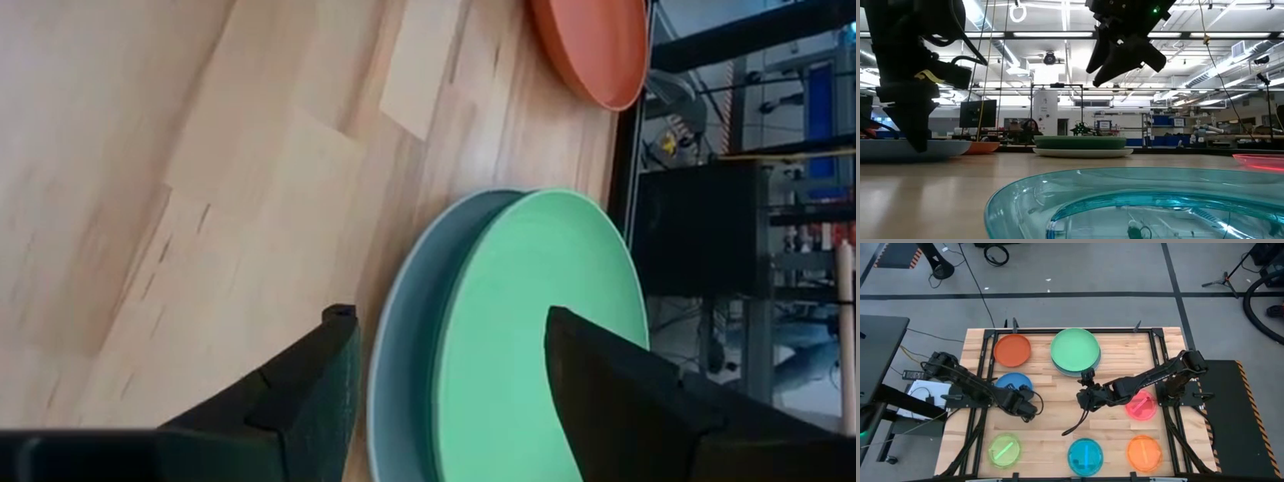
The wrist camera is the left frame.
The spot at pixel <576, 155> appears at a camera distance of 46.3 cm.
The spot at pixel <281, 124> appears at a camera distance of 24.6 cm.
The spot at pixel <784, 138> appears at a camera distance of 329.2 cm.
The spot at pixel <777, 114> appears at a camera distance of 350.7 cm.
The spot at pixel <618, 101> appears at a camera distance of 47.0 cm.
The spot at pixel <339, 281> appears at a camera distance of 26.6 cm.
